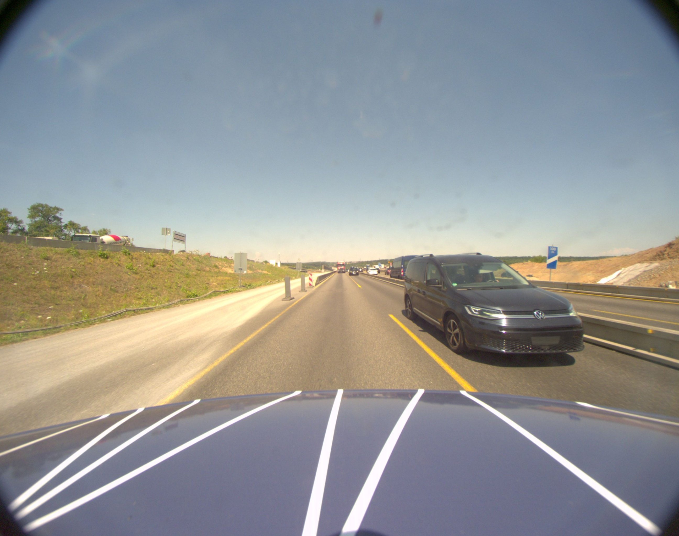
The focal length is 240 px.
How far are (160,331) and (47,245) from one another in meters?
12.9

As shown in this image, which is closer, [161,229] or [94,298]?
[94,298]

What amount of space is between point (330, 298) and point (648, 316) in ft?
37.4

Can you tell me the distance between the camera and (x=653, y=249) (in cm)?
3950

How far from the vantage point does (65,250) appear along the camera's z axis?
552 inches

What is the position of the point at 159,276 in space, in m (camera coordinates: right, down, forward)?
(-13.67, 0.44, 18.02)

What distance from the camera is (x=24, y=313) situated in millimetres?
8835

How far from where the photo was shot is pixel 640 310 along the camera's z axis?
7832 millimetres

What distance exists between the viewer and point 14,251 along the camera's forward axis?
454 inches

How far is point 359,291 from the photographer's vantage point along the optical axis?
657 inches

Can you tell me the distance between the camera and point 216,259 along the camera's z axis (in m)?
32.7

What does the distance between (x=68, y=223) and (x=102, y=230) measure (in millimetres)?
7280

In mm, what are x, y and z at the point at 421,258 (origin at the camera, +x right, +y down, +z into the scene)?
(6503, -965, 19278)

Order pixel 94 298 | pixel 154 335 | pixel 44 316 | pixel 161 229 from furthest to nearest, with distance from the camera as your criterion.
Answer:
pixel 161 229 → pixel 94 298 → pixel 44 316 → pixel 154 335

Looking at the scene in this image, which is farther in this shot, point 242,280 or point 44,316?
point 242,280

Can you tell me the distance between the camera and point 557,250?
15.3 meters

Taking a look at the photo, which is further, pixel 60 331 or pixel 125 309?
pixel 125 309

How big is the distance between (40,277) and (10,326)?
14.4 ft

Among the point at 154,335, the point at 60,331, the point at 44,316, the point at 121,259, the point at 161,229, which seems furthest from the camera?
the point at 161,229

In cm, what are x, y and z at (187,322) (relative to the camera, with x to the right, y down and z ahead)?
(-529, 179, 824)

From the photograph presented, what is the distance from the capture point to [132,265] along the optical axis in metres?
17.2

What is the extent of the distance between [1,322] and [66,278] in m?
4.75

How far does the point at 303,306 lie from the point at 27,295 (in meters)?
11.2
